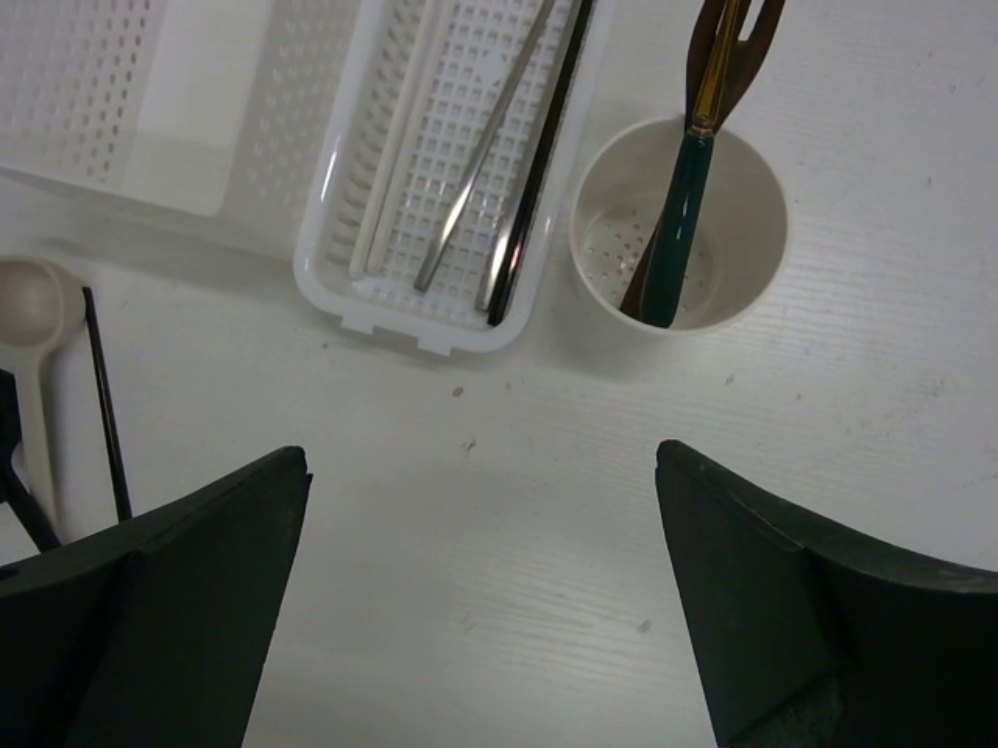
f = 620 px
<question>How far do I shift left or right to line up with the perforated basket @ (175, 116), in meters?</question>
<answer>left: 0.159 m</answer>
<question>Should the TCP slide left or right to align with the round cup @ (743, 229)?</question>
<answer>right</answer>
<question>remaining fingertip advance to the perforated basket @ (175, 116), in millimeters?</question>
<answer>about 220 mm</answer>
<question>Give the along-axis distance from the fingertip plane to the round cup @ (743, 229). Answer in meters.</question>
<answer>about 0.119 m</answer>
